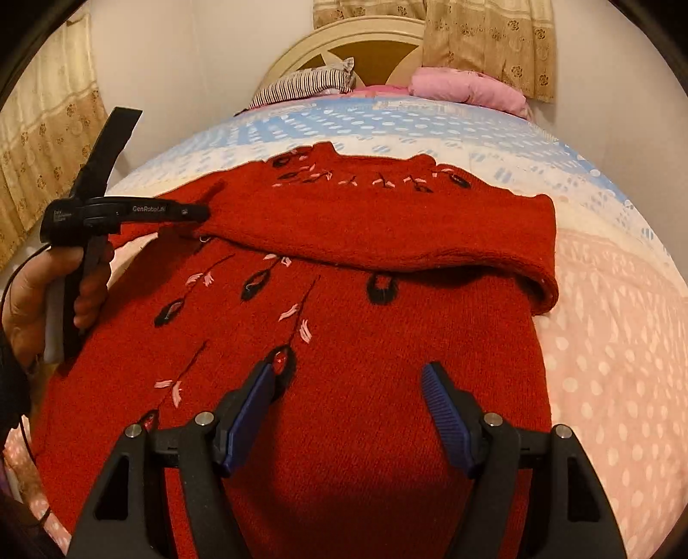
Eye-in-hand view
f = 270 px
- Depth difference? the spot at (254, 186) vs. the spot at (460, 329). Tell me briefly.
- Estimated 16cm.
- Check which of the spot at (204, 284) and the spot at (471, 108) is farther from the camera. Tell me briefly.
- Farther: the spot at (471, 108)
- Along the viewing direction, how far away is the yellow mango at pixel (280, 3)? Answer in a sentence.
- I can't find the yellow mango in this picture.
